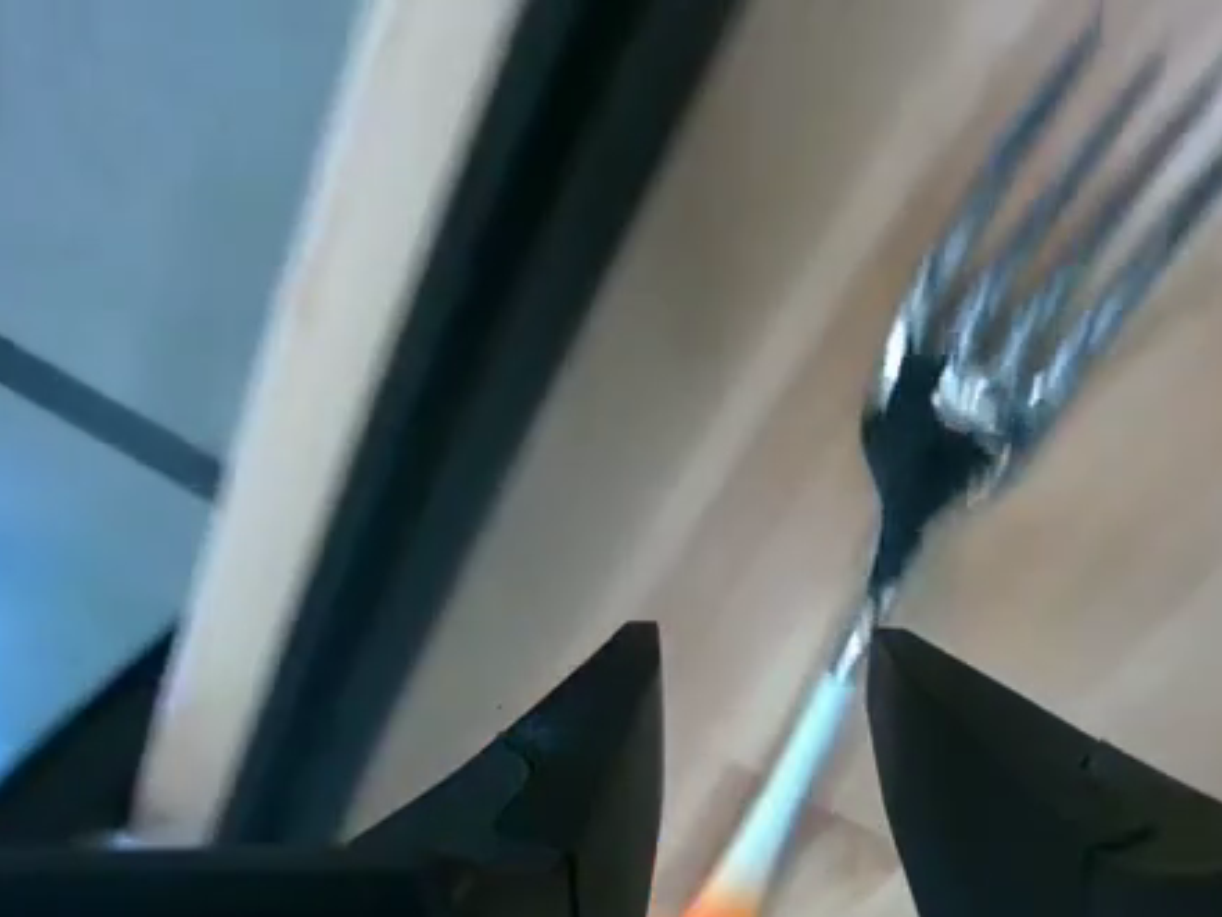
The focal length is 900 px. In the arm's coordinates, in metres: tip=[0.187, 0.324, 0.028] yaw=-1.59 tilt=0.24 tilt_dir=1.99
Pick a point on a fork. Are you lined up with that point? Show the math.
Fork: at (943, 416)
Spot straight below the gripper: (798, 537)
Offset right in the image: about 0.020 m
Offset up in the image: about 0.021 m
Image right, in the arm's axes = (cos(yaw), sin(yaw)) = (cos(-1.59), sin(-1.59)) = (-0.019, -1.000)
Image up, in the arm's axes = (-sin(yaw), cos(yaw)) = (1.000, -0.019)
Move = offset right * image right + offset up * image up = 0.020 * (-0.019, -1.000) + 0.021 * (1.000, -0.019) = (0.021, -0.020) m
New position = tip + move = (0.187, 0.324) + (0.021, -0.020) = (0.208, 0.304) m
Distance to move = sqrt(0.021^2 + (-0.020)^2) = 0.029 m
Lined up (within 0.02 m)? 0.029 >= 0.02, so no
